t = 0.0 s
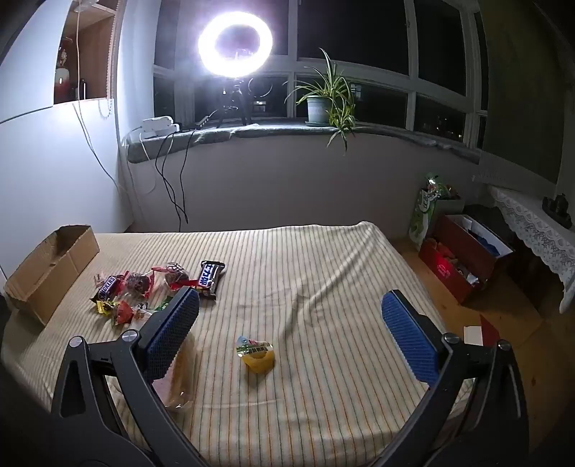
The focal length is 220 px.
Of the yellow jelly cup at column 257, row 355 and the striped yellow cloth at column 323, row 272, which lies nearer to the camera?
the yellow jelly cup
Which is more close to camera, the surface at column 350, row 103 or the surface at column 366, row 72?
the surface at column 350, row 103
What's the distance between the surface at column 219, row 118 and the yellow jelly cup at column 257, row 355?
76.9 cm
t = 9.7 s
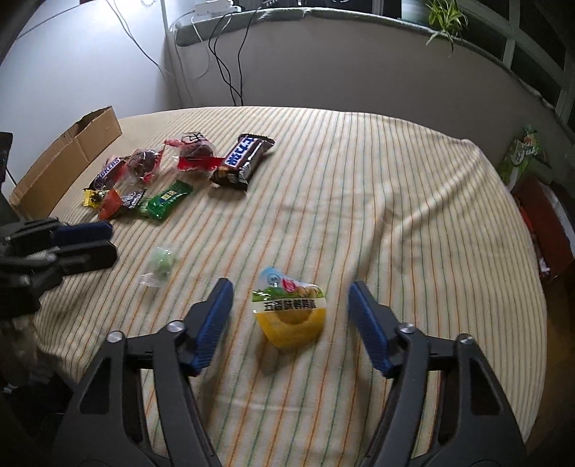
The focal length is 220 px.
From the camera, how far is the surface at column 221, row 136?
25.3 cm
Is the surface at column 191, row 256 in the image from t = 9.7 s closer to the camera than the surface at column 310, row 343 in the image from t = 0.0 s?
yes
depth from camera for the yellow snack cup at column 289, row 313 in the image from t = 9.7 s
10.7 cm
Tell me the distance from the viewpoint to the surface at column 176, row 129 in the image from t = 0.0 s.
70.3 cm
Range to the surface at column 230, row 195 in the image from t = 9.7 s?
18.6 cm
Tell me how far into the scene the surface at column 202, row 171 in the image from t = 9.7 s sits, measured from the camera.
19.2 cm
